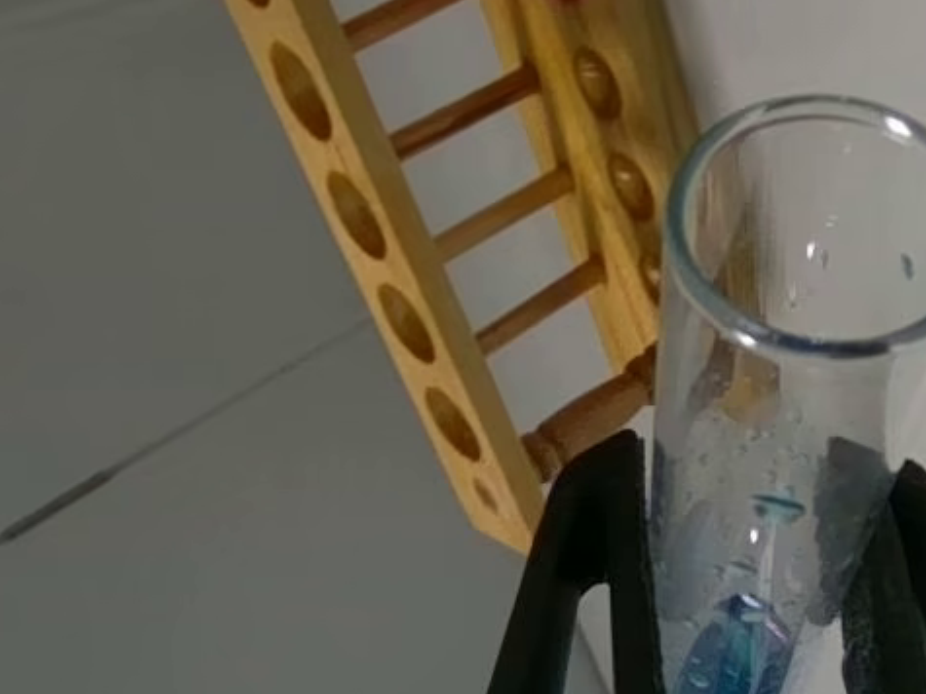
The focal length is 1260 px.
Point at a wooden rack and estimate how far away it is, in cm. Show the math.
Position in the image: (585, 49)
Edge pixels: (318, 199), (671, 35)
Apparent size = √((671 - 318)² + (199 - 35)²) = 389 px
True size ≈ 9.5 cm
Depth = focal length × true size / apparent size = 1260 × 9.5 / 389 = 30.8 cm
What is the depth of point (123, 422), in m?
0.49
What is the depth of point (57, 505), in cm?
48.9
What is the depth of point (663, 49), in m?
0.31
